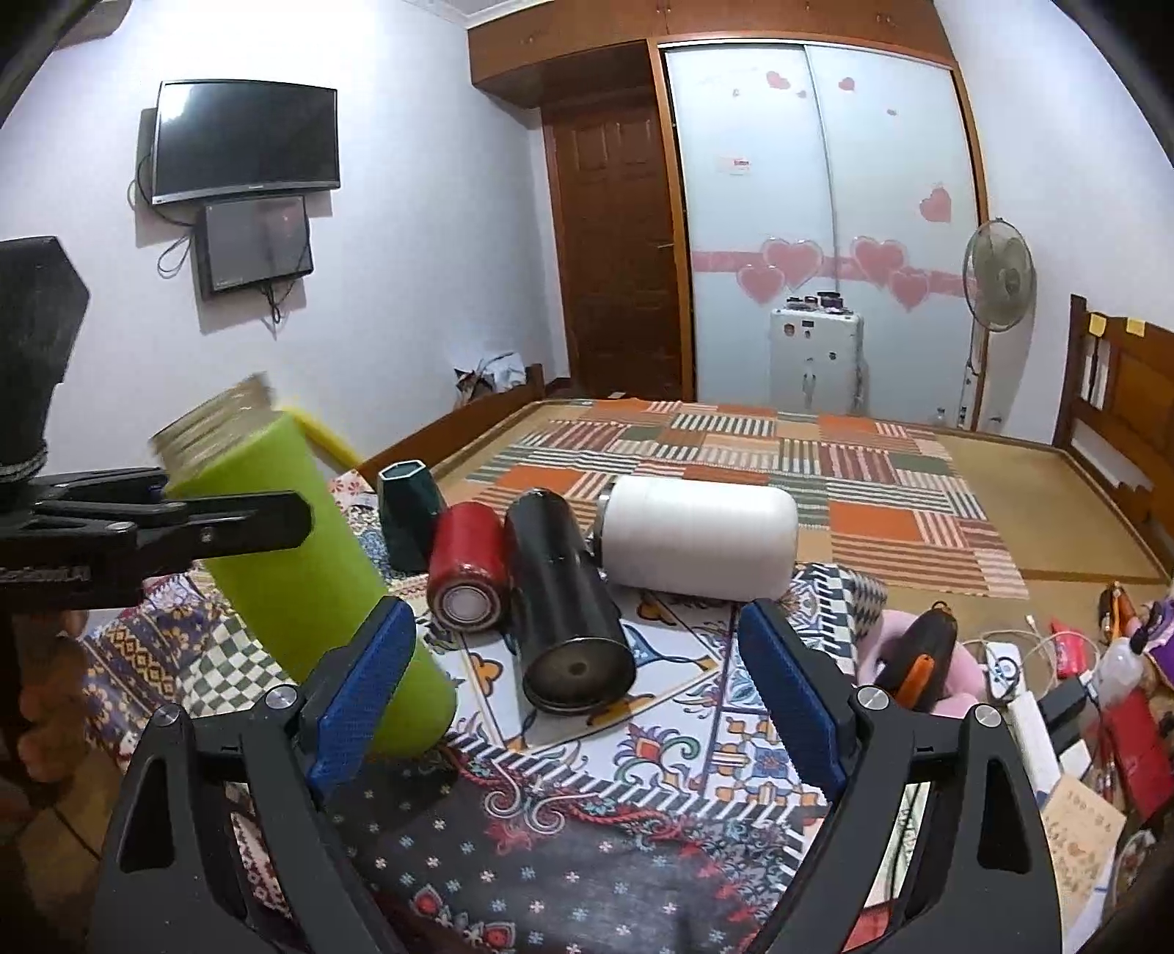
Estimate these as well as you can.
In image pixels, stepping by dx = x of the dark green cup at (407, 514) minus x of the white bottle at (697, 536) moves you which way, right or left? left
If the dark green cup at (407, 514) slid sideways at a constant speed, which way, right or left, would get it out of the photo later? right
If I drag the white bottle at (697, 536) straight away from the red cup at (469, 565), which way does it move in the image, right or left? right
